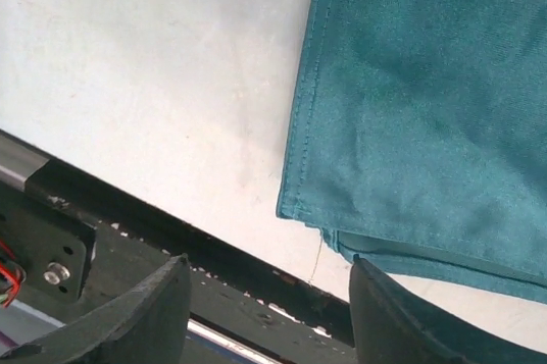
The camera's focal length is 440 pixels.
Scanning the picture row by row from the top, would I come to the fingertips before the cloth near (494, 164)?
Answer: no
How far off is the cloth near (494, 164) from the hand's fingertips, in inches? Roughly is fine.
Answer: 3
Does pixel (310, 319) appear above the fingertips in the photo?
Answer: no
